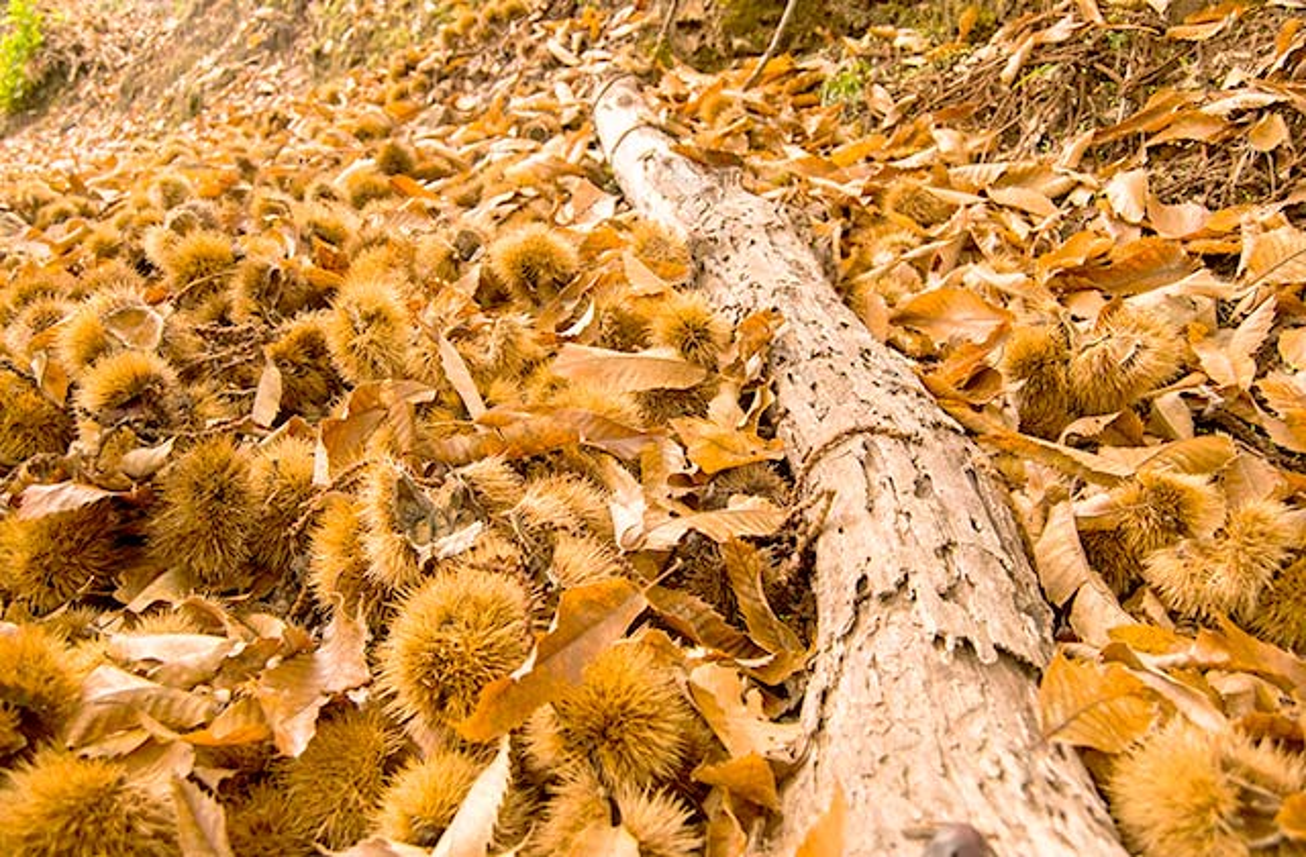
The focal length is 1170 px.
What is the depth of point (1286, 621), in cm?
55.1
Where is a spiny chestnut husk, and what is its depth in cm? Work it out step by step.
Location: (619, 723)
Endpoints: (527, 743), (688, 704)
Apparent span = sqrt((688 - 527)^2 + (743 - 704)^2) = 166 px
Actual span: about 7.0 cm
Distance from the camera = focal length * actual span / apparent span = 1170 * 7.0 / 166 = 49.3 cm
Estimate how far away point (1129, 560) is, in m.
0.607
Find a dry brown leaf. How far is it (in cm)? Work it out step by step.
Location: (558, 656)
Endpoints: (468, 739), (633, 584)
Apparent span = sqrt((633 - 468)^2 + (739 - 584)^2) = 226 px
Actual span: about 9.9 cm
Distance from the camera = focal length * actual span / apparent span = 1170 * 9.9 / 226 = 51.3 cm
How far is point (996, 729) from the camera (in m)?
0.467
